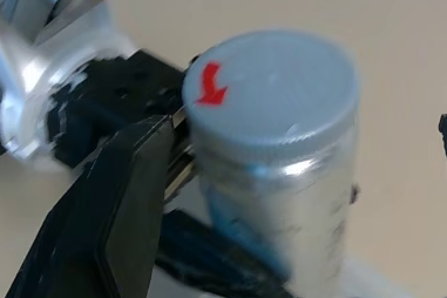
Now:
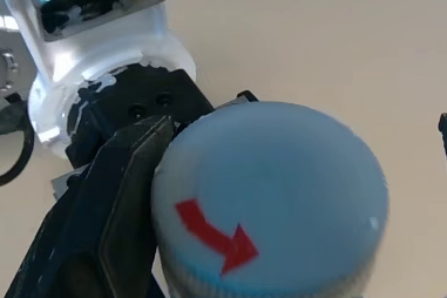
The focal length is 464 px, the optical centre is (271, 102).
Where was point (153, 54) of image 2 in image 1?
[105, 47]
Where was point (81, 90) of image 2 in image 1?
[54, 95]
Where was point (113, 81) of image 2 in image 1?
[83, 77]
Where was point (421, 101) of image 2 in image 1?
hidden
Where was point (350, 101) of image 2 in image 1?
hidden
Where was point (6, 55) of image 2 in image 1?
out of view
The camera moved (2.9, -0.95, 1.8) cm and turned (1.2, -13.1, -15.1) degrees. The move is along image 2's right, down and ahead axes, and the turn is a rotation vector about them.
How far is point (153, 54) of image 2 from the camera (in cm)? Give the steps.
In image 1: (105, 47)
Lens distortion: small
With the camera's turn undone = (105, 47) rotated by (-1.2, 13.1, 15.1) degrees = (234, 33)
Disparity in x = 234 - 153 = 81 px
Pixels from centre = 234 - 271 = -37 px
Depth = (focal length * move right - pixels from centre * move ahead) / disparity = (464 * 2.9 - (-37) * 1.8) / 81 = (1345.6 - (-66.6)) / 81 = 1412.2 / 81 = 17.4 cm
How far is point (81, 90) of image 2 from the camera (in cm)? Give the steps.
In image 1: (54, 95)
Lens distortion: small
With the camera's turn undone = (54, 95) rotated by (-1.2, 13.1, 15.1) degrees = (179, 66)
Disparity in x = 179 - 81 = 98 px
Pixels from centre = 179 - 271 = -92 px
Depth = (focal length * move right - pixels from centre * move ahead) / disparity = (464 * 2.9 - (-92) * 1.8) / 98 = (1345.6 - (-165.6)) / 98 = 1511.2 / 98 = 15.4 cm
